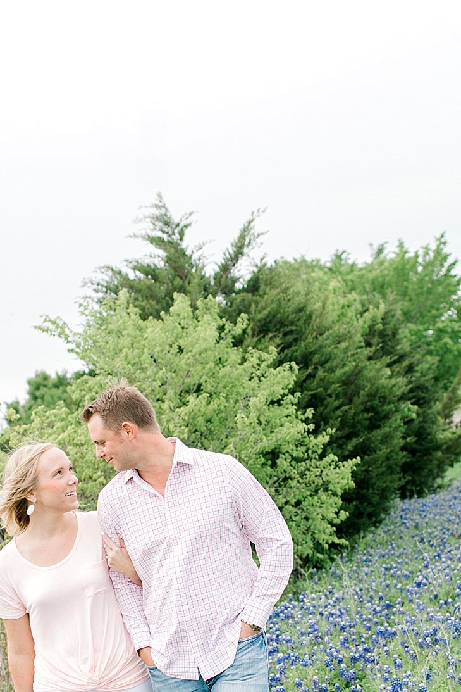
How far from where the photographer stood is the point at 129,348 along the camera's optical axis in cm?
932

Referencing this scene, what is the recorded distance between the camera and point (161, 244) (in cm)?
1203

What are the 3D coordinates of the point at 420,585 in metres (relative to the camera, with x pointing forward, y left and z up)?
(7.27, -1.59, -2.00)

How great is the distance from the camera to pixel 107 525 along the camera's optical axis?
3658mm

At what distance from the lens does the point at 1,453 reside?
9323 millimetres

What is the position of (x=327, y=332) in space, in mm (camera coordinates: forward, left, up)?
(12554, -1353, 174)

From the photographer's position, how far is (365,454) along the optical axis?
12.3 m

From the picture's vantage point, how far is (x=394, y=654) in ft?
18.2

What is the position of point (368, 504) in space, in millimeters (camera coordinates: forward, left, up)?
(12122, -1914, -2176)

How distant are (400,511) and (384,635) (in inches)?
267

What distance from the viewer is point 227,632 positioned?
3356mm

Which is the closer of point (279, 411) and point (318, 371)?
point (279, 411)

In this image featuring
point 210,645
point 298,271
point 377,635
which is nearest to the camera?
point 210,645

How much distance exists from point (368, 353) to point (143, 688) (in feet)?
34.3

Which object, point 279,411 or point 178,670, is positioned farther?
point 279,411

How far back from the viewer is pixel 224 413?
383 inches

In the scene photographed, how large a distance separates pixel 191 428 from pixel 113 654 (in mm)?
6031

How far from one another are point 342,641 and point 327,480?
173 inches

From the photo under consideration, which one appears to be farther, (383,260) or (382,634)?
(383,260)

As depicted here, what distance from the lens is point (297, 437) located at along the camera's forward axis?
9.91 m

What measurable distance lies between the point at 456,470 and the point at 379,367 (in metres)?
13.3

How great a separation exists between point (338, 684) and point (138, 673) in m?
2.41

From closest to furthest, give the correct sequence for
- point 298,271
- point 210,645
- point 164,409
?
point 210,645 < point 164,409 < point 298,271
